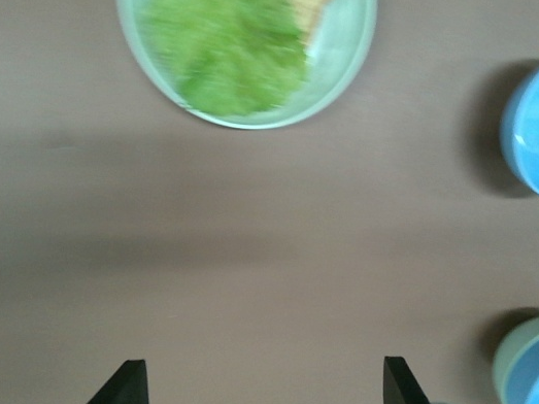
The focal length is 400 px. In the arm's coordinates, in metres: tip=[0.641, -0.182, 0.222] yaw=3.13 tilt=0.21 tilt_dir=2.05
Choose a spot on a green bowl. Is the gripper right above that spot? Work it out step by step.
Green bowl: at (505, 369)
Spot straight below the gripper: (258, 215)
Offset right in the image ≈ 0.242 m
Offset up in the image ≈ -0.157 m
Image right, in the arm's axes = (cos(yaw), sin(yaw)) = (cos(3.13), sin(3.13)) = (-1.000, 0.012)
Image up, in the arm's axes = (-sin(yaw), cos(yaw)) = (-0.012, -1.000)
Move = offset right × image right + offset up × image up = 0.242 × (-1.000, 0.012) + (-0.157) × (-0.012, -1.000) = (-0.240, 0.160) m
Target = tip + move = (0.641, -0.182) + (-0.240, 0.160) = (0.401, -0.022) m
Length of the move = √((-0.240)² + 0.160²) = 0.288 m
Lined up (within 0.02 m)? 0.288 ≥ 0.02, so no
